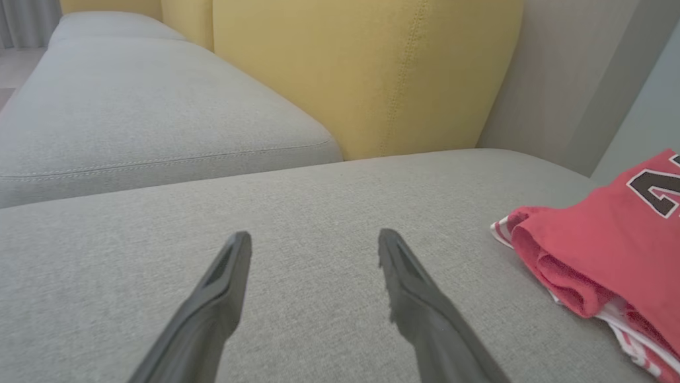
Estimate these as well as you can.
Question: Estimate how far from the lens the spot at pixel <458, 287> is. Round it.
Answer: 23 cm

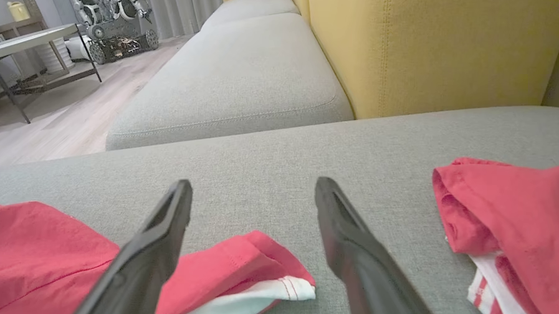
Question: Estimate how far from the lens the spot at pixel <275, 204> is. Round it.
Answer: 32 cm

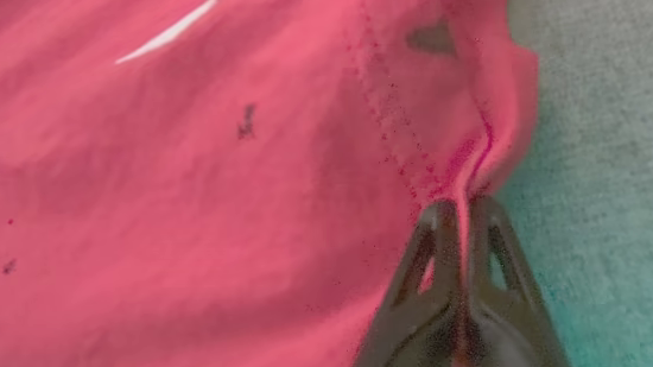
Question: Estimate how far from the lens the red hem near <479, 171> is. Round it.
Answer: 11 cm

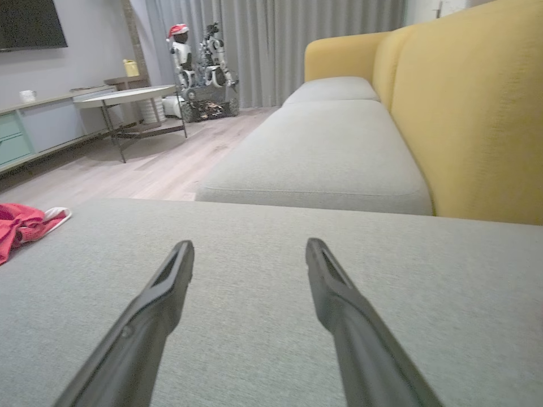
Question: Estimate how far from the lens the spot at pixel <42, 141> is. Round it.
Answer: 200 cm

